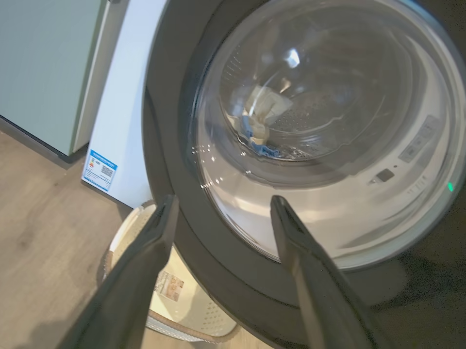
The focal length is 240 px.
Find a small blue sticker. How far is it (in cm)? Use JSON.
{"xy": [100, 171], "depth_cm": 56.1}
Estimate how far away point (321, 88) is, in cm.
36.3
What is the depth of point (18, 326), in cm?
39.3
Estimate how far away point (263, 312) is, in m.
0.29
